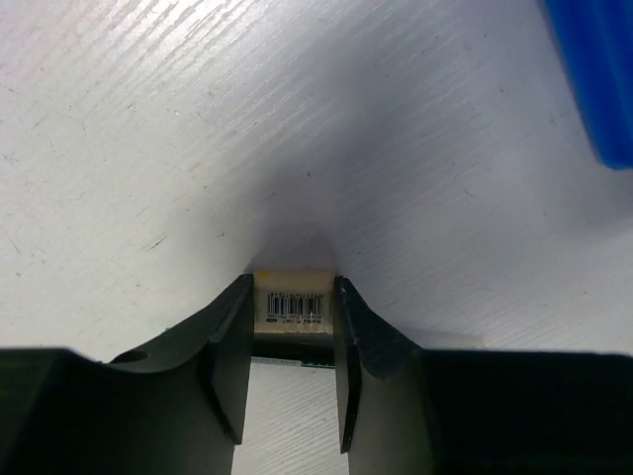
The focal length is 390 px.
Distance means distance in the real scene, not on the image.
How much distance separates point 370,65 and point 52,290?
0.469 feet

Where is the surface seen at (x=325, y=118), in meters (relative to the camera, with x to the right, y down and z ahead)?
(0.005, -0.038, 0.121)

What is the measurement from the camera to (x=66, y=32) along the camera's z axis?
0.11 metres

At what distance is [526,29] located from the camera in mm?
110

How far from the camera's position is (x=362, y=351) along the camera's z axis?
0.08m

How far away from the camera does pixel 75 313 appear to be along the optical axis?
15.7cm

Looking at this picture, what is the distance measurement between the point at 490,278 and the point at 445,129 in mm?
65

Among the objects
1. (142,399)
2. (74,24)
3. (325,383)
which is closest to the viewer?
(142,399)

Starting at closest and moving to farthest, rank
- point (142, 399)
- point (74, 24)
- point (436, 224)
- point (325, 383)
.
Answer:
point (142, 399) → point (74, 24) → point (436, 224) → point (325, 383)

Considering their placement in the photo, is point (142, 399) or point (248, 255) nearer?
point (142, 399)

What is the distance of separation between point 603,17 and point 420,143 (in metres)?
0.05

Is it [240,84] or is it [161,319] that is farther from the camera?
[161,319]

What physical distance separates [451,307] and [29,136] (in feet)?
0.54

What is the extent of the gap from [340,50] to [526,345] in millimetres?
148

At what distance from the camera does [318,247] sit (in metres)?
0.14

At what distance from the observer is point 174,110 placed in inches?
4.67

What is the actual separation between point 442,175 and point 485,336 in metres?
0.08

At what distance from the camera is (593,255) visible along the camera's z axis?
0.490ft

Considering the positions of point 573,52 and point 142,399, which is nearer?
point 142,399

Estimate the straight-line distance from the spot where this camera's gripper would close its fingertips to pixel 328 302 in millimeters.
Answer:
16

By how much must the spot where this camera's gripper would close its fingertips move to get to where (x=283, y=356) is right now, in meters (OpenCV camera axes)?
(-0.005, 0.030, 0.009)

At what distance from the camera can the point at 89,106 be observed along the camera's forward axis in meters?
0.12

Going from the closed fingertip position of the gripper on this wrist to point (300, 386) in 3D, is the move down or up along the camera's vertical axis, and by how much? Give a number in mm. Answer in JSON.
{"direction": "down", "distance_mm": 51}

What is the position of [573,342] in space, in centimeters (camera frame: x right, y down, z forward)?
(11.8, 4.6, 17.2)

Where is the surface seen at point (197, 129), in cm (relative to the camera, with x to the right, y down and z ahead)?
(-3.5, -3.5, 12.2)

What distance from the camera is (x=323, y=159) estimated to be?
0.419 feet

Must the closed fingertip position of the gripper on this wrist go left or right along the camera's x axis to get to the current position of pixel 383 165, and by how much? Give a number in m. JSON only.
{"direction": "right", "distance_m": 0.030}
